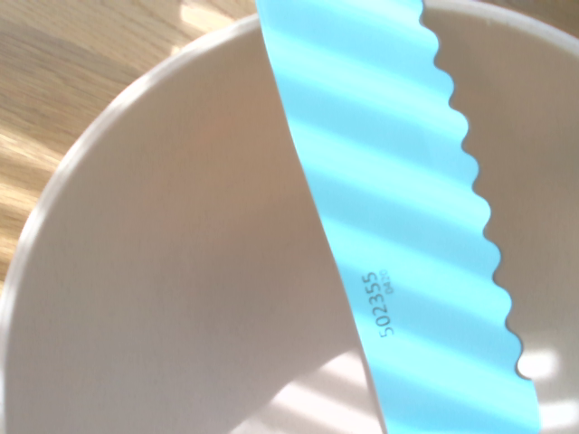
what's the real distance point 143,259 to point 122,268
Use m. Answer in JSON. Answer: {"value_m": 0.008}
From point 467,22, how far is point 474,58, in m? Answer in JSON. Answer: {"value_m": 0.012}
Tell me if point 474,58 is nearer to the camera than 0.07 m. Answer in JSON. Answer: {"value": false}
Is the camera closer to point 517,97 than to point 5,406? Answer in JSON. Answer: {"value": false}
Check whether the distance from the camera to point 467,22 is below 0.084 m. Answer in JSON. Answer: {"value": false}
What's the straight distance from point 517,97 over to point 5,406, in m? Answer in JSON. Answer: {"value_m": 0.146}
